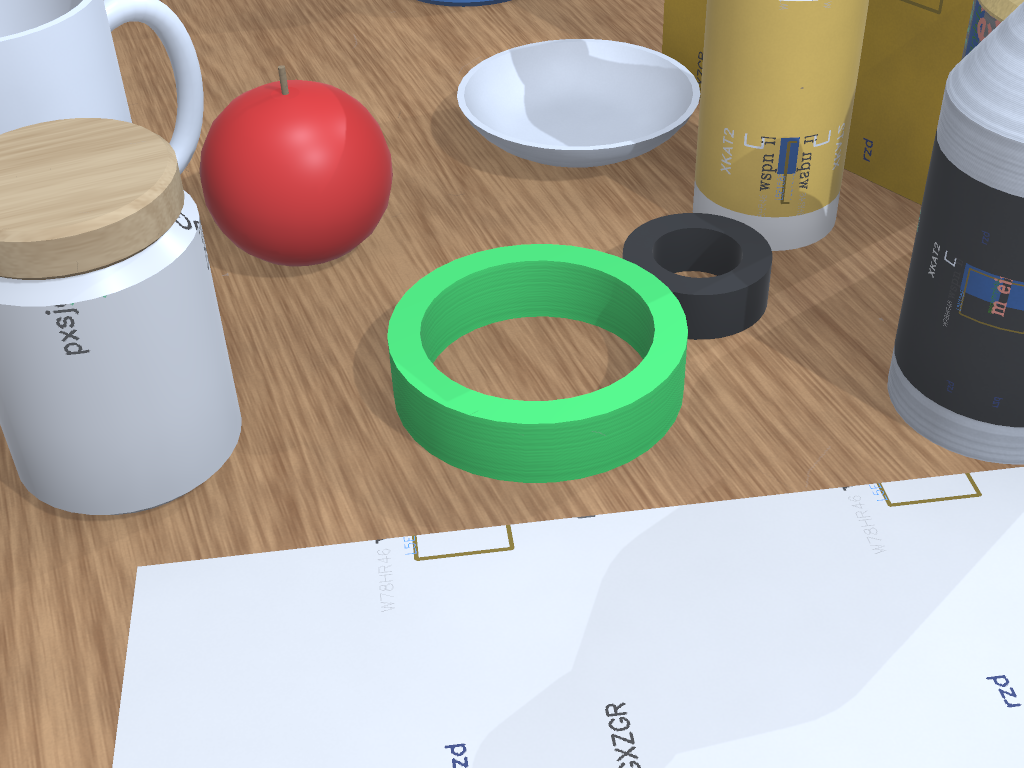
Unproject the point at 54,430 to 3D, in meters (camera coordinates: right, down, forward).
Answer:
(-0.128, 0.013, 0.368)

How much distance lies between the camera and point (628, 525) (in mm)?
386

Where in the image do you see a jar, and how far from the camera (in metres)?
(107, 321), 0.347 metres

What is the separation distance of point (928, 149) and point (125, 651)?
0.345 meters

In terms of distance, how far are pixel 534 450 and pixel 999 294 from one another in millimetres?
140

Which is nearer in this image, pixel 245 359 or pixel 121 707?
pixel 121 707

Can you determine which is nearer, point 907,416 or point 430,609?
point 430,609

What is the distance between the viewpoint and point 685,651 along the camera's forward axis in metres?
0.349

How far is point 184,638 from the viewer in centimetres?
35.8

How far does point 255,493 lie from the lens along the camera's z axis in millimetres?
402

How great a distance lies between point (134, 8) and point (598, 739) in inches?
11.76

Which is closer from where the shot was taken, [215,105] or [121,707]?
[121,707]

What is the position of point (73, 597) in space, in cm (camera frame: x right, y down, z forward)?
(-12.4, 6.0, 37.1)

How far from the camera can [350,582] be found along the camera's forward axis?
1.220 feet

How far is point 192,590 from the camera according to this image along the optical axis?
0.371 m

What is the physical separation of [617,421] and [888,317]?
0.417 feet

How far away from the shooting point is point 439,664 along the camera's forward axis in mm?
348

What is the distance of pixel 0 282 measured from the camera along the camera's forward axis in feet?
1.121
